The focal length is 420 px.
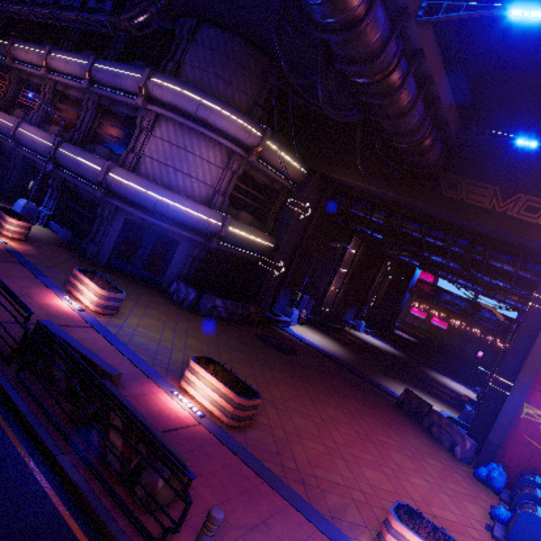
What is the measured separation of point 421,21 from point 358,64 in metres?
2.21

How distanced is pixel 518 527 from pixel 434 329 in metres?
59.4

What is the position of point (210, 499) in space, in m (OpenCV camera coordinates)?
(-1.09, 4.16, 7.77)

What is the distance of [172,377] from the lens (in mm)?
11940

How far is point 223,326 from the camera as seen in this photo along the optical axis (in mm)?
19498

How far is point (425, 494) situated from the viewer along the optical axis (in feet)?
39.0

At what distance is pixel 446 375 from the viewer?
3573 centimetres

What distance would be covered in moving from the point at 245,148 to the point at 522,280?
52.2 ft

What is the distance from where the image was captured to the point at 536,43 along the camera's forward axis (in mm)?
17821

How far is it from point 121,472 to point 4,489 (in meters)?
1.65

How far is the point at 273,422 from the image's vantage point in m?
12.0

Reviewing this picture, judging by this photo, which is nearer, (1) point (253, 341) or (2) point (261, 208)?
(1) point (253, 341)

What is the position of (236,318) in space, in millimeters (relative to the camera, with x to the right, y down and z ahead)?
(-1721, 2449, 21517)

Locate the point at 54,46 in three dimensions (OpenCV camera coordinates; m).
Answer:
(-12.52, -13.02, 24.19)

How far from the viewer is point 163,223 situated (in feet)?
63.4

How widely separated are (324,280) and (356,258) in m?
3.93

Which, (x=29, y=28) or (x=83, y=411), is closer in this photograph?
(x=83, y=411)

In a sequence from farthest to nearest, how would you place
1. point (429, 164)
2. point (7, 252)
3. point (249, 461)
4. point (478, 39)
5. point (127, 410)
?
point (478, 39), point (429, 164), point (7, 252), point (249, 461), point (127, 410)

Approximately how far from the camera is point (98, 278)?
49.0ft

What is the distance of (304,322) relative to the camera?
28642 millimetres

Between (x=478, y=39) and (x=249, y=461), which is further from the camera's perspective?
(x=478, y=39)

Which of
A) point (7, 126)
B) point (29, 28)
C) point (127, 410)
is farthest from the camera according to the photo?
point (29, 28)

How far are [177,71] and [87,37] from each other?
965cm
